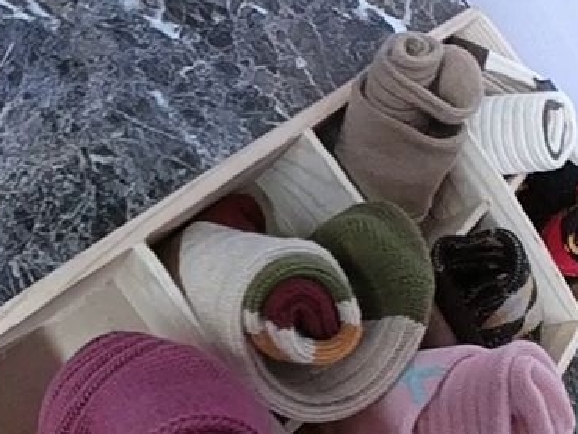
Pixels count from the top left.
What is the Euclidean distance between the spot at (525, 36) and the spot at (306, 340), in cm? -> 34.1 cm
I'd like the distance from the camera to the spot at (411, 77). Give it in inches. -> 7.2 in
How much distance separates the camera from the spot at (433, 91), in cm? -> 19.9 cm
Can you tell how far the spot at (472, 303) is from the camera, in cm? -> 19.1 cm
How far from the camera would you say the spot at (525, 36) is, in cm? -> 37.0 cm
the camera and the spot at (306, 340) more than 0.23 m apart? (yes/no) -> no
